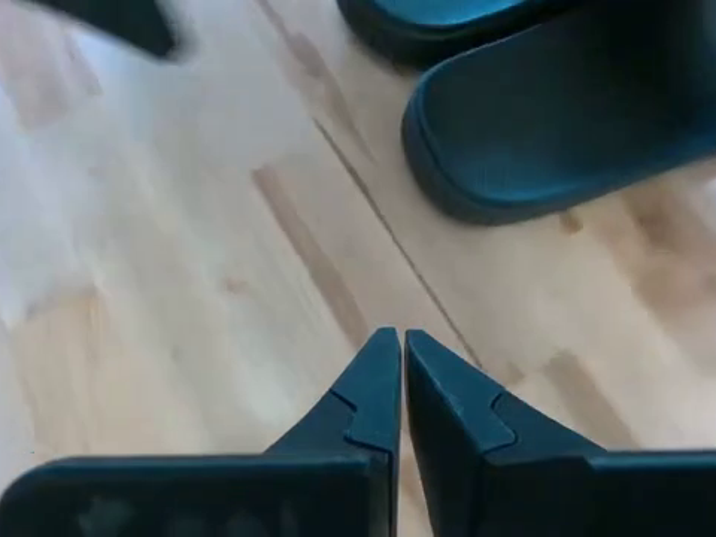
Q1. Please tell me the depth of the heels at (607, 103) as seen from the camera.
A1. around 23.2 cm

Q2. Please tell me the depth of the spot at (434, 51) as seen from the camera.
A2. around 24.5 cm

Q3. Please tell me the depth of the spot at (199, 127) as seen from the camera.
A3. around 25.2 cm

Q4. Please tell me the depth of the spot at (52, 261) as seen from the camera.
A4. around 22.9 cm

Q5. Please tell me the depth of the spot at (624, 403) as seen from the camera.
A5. around 21.7 cm

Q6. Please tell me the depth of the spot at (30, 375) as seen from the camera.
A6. around 21.4 cm

